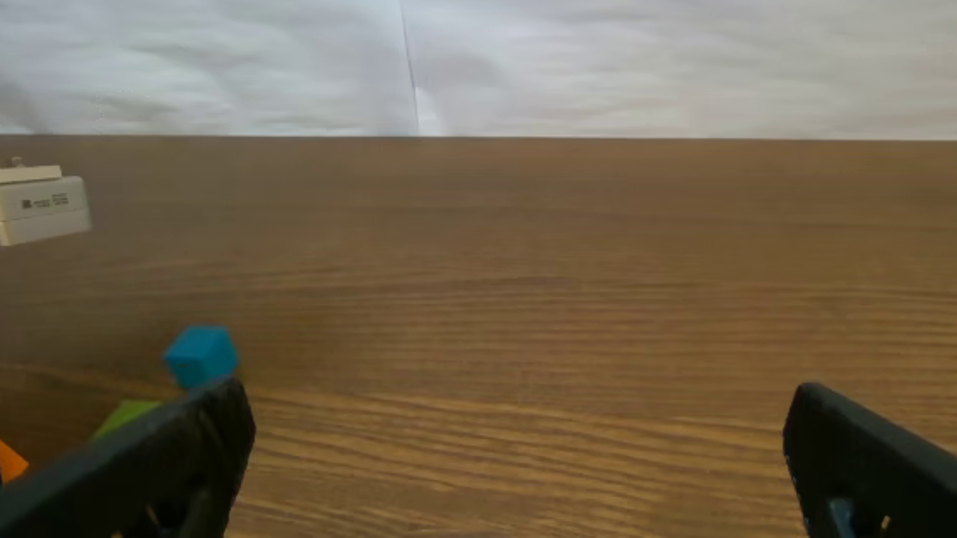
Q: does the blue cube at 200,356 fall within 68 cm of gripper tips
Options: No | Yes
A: Yes
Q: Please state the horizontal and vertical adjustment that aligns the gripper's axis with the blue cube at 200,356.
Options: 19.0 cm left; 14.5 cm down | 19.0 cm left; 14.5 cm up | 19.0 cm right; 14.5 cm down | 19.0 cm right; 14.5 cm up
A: 19.0 cm left; 14.5 cm down
